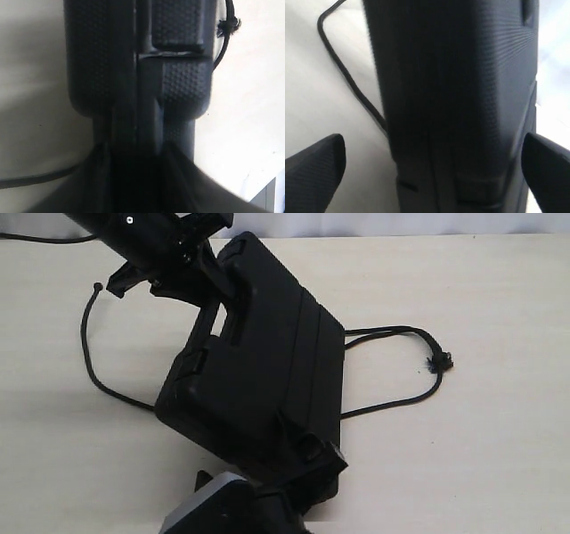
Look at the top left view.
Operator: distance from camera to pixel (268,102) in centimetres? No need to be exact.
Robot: Around 56 centimetres.
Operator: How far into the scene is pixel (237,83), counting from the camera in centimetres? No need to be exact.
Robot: The depth is 47 centimetres.
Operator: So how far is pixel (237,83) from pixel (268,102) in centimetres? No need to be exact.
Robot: 13 centimetres or so.
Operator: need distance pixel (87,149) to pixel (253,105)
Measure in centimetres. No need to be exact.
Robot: Around 35 centimetres, point to point.
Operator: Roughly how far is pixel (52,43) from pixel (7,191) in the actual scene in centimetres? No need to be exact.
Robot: Approximately 14 centimetres.
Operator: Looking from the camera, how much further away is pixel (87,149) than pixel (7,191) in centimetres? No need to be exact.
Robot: Around 5 centimetres, I think.
